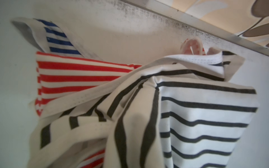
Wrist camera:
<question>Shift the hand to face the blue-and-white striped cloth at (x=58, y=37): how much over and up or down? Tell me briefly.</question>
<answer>Approximately 8.4cm left and 8.4cm up.</answer>
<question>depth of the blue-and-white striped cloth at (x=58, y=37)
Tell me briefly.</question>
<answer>10.6cm from the camera.</answer>
